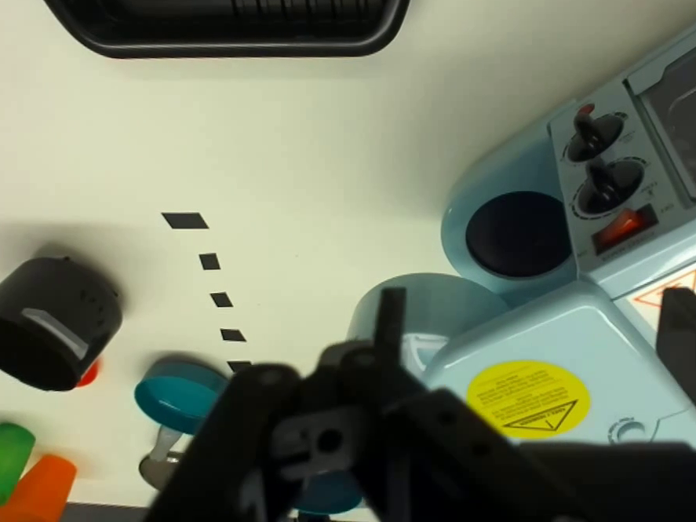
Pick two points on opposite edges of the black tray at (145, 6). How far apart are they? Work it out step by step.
Real span ≈ 24.3 cm
Edges: (49, 7), (406, 7)
Apparent span = 406 − 49 = 357 px
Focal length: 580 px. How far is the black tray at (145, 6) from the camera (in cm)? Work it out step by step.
Depth = focal length × real span / apparent span = 580 × 24.3 / 357 = 39.5 cm
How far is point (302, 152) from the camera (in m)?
0.469
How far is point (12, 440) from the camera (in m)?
0.732
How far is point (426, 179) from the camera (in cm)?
47.3
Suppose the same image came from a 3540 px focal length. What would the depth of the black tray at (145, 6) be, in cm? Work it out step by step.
Depth = focal length × real span / apparent span = 3540 × 24.3 / 357 = 241.0 cm
